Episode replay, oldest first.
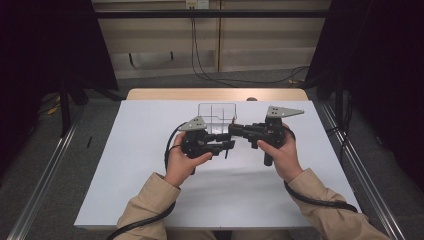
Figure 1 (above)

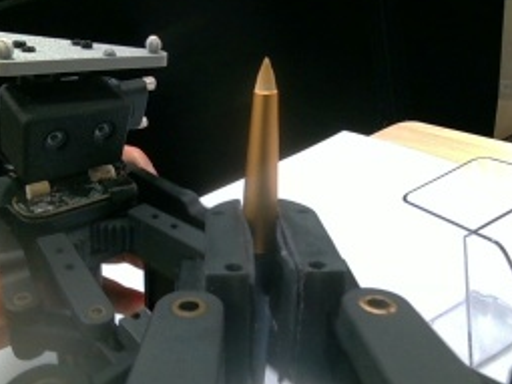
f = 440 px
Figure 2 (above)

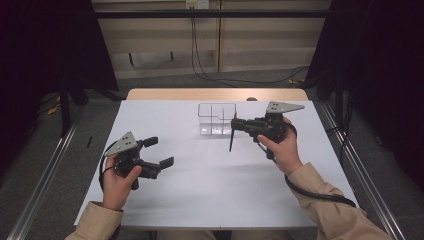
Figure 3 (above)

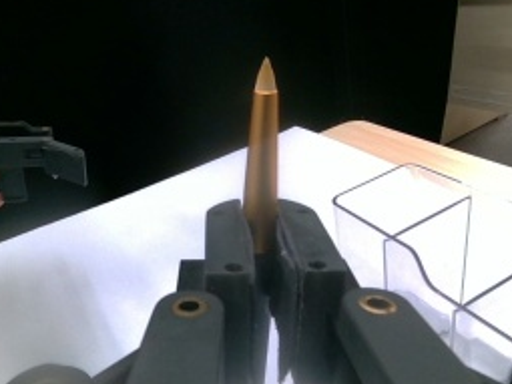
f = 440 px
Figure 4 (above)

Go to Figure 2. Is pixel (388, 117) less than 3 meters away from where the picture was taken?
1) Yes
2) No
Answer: 1) Yes
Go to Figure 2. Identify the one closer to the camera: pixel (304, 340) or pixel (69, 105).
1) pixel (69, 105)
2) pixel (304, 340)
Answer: 2) pixel (304, 340)
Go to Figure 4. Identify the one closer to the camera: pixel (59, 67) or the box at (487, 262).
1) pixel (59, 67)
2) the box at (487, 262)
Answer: 2) the box at (487, 262)
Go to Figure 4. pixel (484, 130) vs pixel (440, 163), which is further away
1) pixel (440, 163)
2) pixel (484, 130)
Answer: 2) pixel (484, 130)
